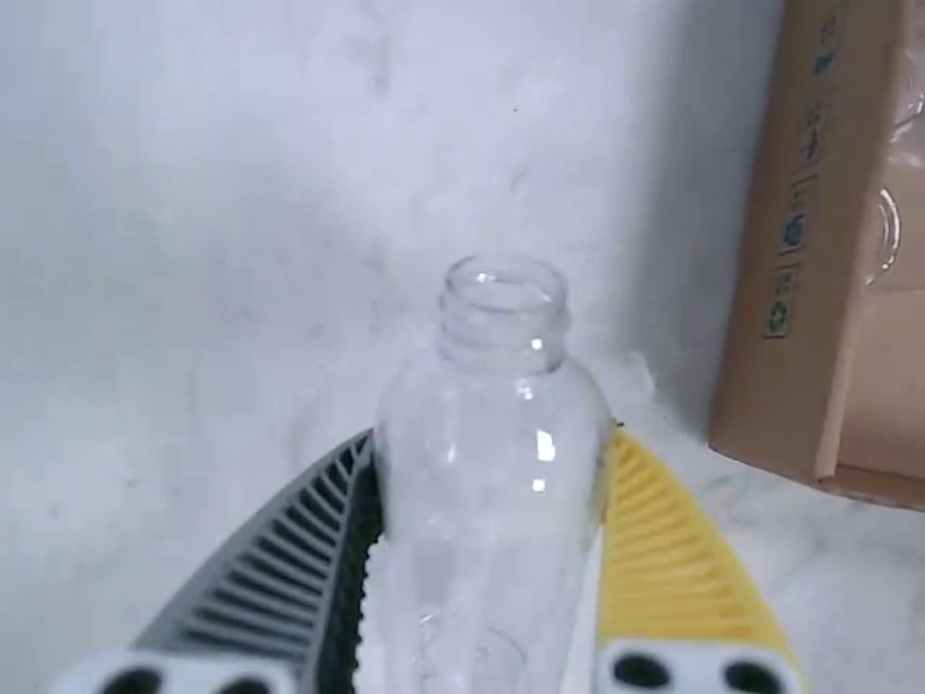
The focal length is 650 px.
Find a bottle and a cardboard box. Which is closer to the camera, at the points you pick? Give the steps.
Bottle: pixel (506, 519), depth ≈ 11.4 cm
Cardboard box: pixel (820, 391), depth ≈ 14.1 cm
Compare the depths: 11.4 < 14.1
Closer: bottle
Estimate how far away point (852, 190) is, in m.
0.143
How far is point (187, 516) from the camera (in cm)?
18.1
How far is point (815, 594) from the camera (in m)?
0.189
